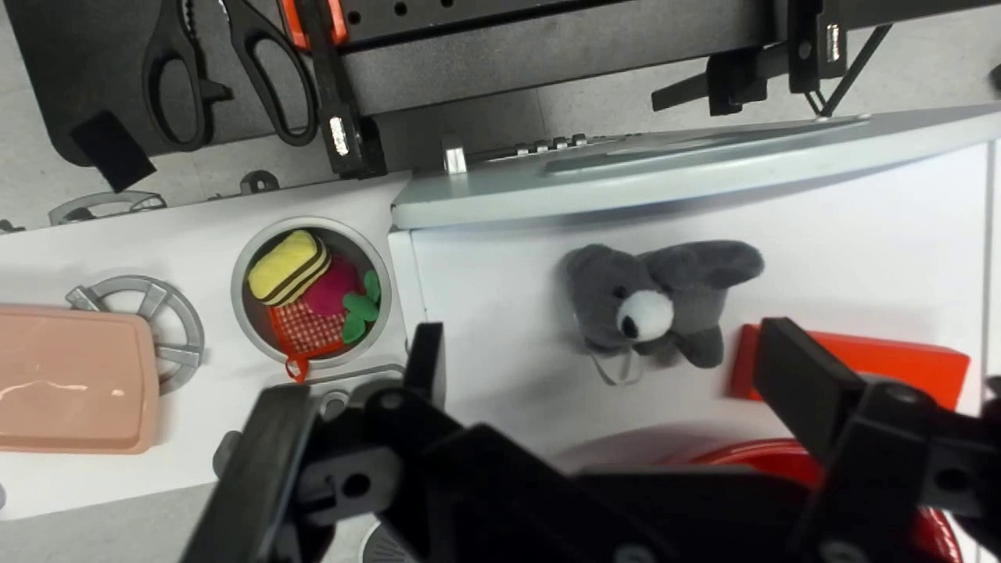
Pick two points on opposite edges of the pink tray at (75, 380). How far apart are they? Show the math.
Real size ≈ 14.3 cm
Opposite edges: (77, 452), (80, 311)
Apparent size = sqrt((80 - 77)^2 + (452 - 311)^2) = 141 px
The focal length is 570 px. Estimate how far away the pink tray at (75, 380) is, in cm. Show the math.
Depth = focal length * real size / apparent size = 570 * 14.3 / 141 = 57.8 cm
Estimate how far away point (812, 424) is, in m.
0.13
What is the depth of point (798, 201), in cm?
22.9
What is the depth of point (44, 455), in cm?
59.1
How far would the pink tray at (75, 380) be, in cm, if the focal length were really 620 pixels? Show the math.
Depth = focal length * real size / apparent size = 620 * 14.3 / 141 = 62.9 cm
